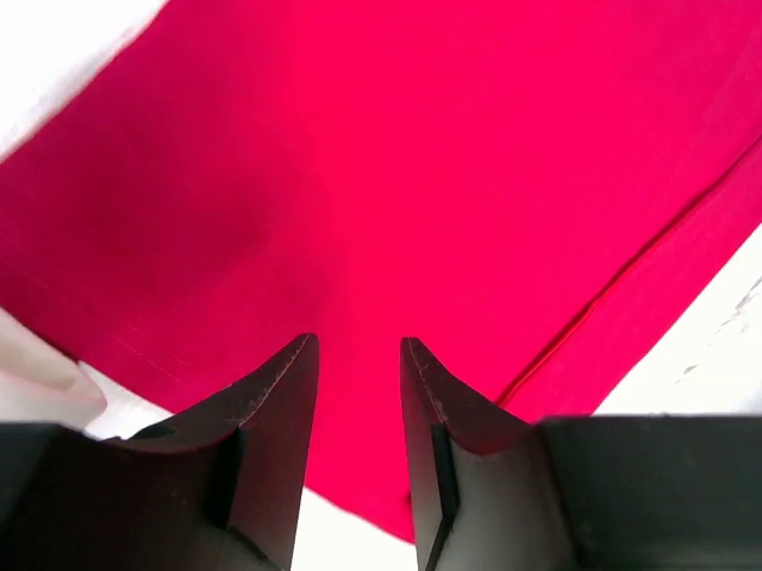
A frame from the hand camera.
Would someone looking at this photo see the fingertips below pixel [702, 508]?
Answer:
No.
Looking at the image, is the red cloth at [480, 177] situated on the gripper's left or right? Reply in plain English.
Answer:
Relative to the end effector, the red cloth at [480, 177] falls on the right.
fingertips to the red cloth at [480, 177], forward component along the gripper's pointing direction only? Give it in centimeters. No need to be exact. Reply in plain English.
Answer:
Counting only the direction the gripper points, the red cloth at [480, 177] is ahead of the jaw tips by 12 centimeters.
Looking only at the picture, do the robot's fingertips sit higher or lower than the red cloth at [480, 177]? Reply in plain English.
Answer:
In the picture, the robot's fingertips appear lower than the red cloth at [480, 177].
